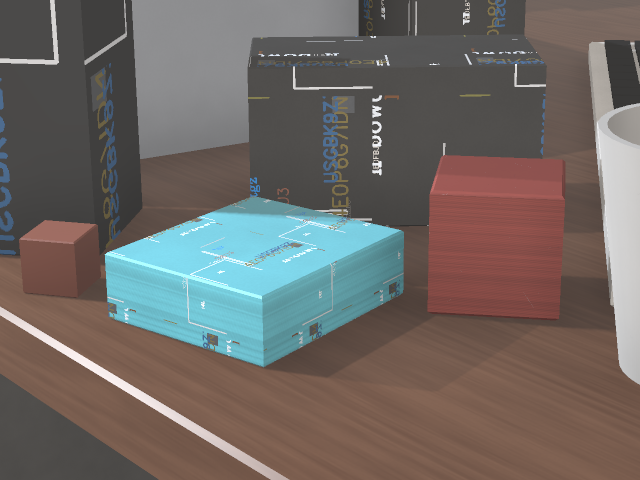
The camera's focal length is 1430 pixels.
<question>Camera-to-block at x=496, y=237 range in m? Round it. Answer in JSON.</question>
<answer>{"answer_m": 0.53}</answer>
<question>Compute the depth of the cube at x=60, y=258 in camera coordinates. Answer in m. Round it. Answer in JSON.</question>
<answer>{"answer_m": 0.55}</answer>
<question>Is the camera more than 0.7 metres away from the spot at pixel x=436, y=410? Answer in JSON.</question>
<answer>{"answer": false}</answer>
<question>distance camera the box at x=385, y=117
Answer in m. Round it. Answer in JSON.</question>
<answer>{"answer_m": 0.62}</answer>
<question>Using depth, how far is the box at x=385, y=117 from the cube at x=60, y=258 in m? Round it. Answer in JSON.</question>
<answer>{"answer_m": 0.16}</answer>
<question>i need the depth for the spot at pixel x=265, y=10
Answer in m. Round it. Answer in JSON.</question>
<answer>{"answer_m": 0.75}</answer>
